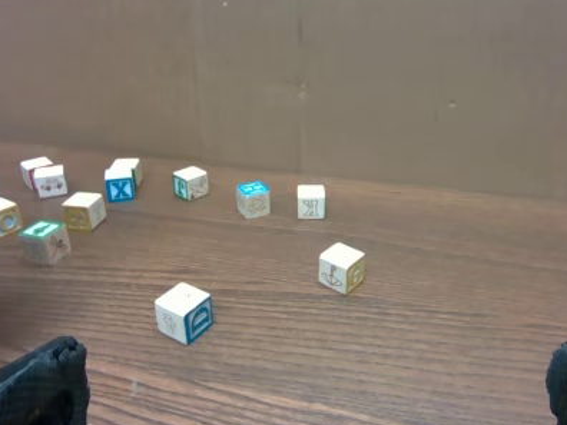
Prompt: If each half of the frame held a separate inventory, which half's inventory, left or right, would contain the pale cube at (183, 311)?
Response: left

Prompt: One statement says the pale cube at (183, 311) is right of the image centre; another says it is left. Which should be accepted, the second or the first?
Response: the second

